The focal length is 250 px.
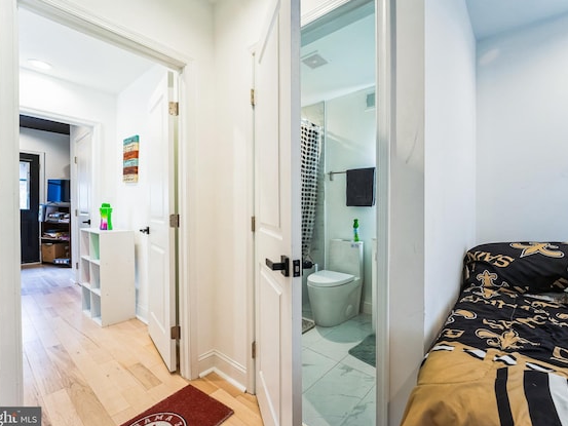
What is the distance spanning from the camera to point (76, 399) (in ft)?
5.21

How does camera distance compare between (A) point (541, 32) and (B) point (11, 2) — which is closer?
(B) point (11, 2)

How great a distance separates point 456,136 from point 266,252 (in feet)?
4.13

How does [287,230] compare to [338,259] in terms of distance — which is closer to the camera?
[287,230]

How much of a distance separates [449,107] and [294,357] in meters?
1.37

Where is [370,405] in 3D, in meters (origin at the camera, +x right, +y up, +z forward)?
(0.51, -1.12, 1.45)

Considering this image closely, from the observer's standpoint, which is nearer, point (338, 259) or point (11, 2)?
point (11, 2)

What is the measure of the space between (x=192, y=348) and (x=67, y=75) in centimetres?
319

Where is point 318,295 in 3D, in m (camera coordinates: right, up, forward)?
(0.34, -0.77, 2.37)

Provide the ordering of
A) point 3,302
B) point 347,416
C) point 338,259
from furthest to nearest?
point 338,259 → point 347,416 → point 3,302

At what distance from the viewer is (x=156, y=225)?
2076 millimetres

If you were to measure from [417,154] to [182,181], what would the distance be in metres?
1.45

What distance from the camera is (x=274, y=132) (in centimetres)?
109

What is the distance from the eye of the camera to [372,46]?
2030 millimetres

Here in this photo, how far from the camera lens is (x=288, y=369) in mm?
958

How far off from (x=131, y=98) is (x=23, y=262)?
15.1ft

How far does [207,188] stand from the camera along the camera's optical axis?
6.02 ft

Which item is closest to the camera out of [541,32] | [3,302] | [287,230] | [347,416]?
[287,230]

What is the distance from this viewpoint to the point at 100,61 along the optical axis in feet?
8.47

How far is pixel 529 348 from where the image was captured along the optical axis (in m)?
0.83

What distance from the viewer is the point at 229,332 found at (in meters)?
1.76

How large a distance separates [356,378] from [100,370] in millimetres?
1791

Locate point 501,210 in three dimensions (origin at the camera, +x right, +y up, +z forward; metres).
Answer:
(1.75, 0.02, 1.93)
